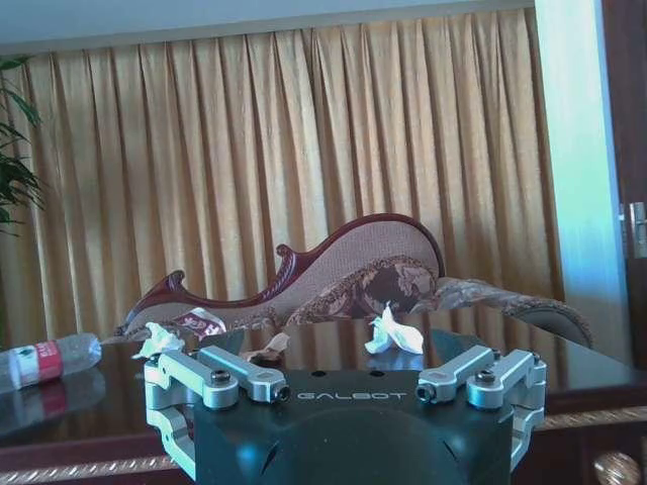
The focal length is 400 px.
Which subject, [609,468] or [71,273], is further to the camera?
[71,273]

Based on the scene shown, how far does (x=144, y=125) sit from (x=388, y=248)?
1.774 metres

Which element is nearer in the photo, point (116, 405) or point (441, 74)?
point (116, 405)

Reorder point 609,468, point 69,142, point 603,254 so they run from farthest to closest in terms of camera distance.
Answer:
1. point 69,142
2. point 603,254
3. point 609,468

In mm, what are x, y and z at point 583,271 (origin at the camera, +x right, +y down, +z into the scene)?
(1350, 132, 2004)

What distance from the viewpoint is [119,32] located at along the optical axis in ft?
7.463

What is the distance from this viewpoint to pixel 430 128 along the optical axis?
2593mm

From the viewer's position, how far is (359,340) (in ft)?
2.214

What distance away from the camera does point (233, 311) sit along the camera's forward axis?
1.969 m

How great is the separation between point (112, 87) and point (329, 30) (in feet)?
4.758

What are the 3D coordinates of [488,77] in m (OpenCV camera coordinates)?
(1.121, -1.114, 2.600)

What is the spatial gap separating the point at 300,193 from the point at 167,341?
1.960 m

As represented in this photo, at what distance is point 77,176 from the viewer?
2.541 meters

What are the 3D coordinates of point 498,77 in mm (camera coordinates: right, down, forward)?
(1190, -1116, 2603)

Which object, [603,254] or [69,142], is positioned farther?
[69,142]

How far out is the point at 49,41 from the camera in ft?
7.649

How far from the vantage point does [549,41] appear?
2.093 m

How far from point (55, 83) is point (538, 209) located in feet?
10.632

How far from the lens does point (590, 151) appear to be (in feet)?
6.080

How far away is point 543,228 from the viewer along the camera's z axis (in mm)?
2580

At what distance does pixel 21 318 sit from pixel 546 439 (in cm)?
304.0

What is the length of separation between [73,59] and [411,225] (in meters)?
2.384

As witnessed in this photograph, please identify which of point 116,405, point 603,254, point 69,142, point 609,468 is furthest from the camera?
point 69,142
